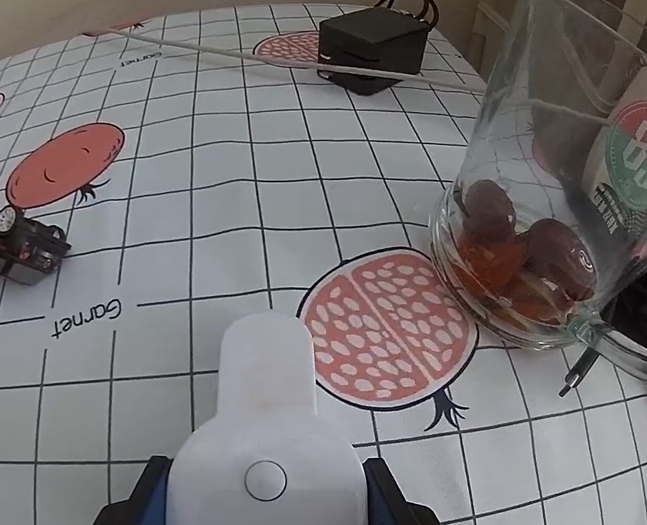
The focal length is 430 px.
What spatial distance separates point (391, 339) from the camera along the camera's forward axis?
147mm

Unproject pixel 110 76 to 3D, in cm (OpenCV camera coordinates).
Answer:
(-13.7, -13.6, 24.7)

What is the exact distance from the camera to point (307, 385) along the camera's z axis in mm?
114

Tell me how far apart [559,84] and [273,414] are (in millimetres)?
116

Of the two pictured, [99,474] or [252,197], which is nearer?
[99,474]

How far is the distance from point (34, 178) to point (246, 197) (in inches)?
4.73

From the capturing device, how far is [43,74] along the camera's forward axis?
26.0 centimetres

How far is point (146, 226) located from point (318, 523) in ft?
0.44

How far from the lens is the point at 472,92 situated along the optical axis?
0.26 metres

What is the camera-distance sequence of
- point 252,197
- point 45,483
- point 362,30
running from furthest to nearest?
1. point 362,30
2. point 252,197
3. point 45,483

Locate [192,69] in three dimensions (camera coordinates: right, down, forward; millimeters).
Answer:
(-79, -131, 251)

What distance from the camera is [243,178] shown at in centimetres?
18.8

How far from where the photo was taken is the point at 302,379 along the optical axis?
11.5cm

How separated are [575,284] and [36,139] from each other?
279 mm

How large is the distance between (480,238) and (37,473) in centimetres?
17.4

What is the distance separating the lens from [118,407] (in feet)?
0.40

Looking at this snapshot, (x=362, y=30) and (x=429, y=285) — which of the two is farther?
(x=362, y=30)

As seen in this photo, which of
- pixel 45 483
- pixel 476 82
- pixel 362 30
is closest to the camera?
pixel 45 483

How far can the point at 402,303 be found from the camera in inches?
6.15

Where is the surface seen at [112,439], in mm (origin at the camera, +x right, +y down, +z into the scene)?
(-68, 56, 116)

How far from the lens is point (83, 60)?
26.7 cm

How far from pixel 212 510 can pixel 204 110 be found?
200 millimetres

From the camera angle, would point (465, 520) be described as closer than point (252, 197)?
Yes
